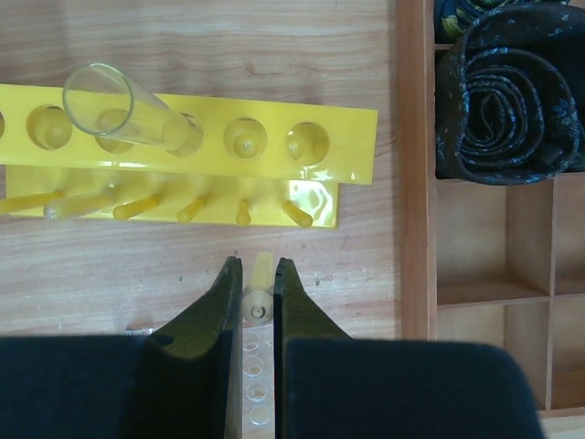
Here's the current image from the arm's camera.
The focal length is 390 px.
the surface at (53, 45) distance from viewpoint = 10.3 inches.
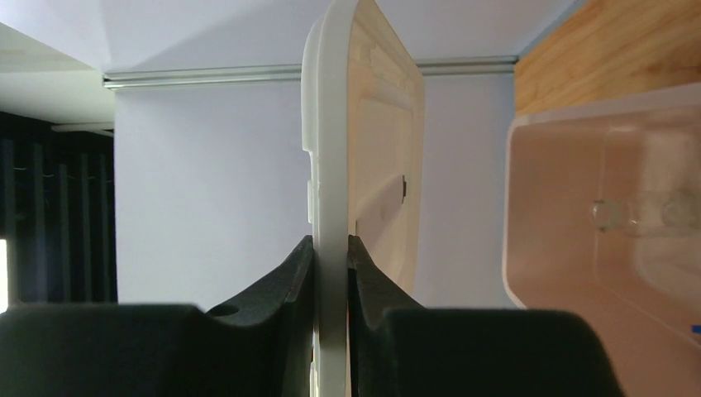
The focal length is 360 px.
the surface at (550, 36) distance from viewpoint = 23.4 inches.
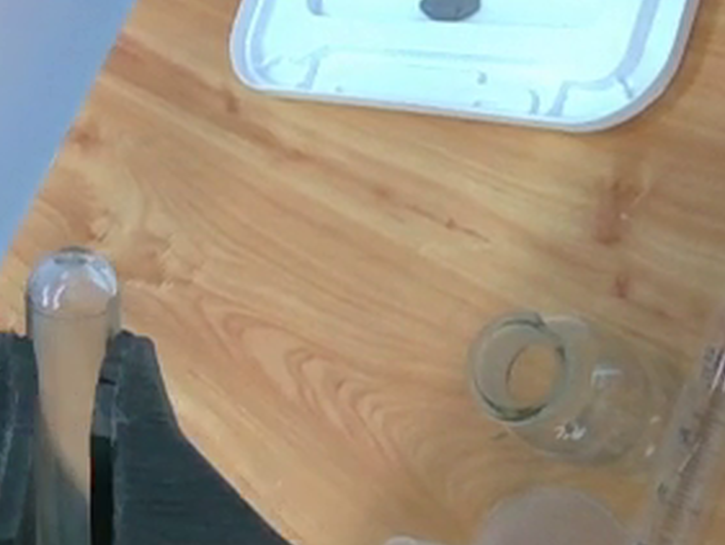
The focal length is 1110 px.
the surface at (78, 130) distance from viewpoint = 24.5 inches.
